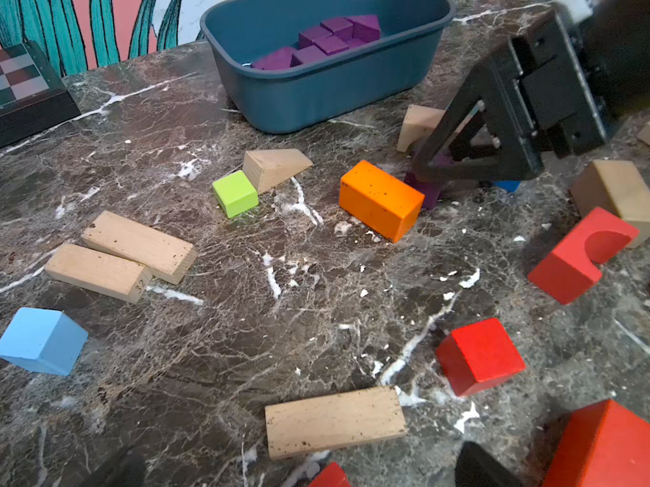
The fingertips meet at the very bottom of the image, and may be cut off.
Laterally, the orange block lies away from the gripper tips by 62 mm to the right.
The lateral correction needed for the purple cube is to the right.
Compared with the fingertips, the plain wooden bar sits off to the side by 20 mm to the right.
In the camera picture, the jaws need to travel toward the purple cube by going up.
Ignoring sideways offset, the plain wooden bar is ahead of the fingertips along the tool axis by 61 mm.
